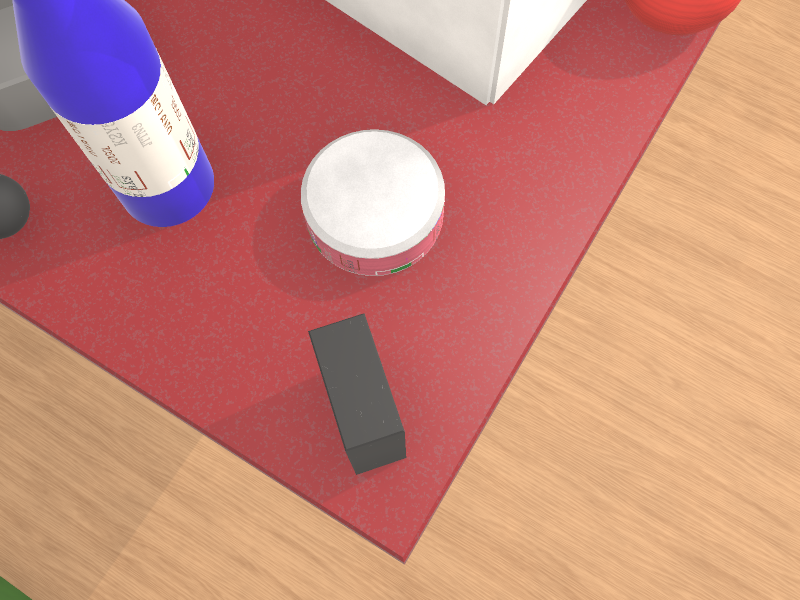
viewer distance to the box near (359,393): 15.1 inches
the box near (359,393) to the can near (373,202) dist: 5.1 inches
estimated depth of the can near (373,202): 18.3 inches
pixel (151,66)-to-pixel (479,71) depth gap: 4.4 inches
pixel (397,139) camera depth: 18.9 inches
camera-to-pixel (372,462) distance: 16.7 inches
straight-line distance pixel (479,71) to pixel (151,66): 8.1 inches
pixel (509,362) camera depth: 18.3 inches
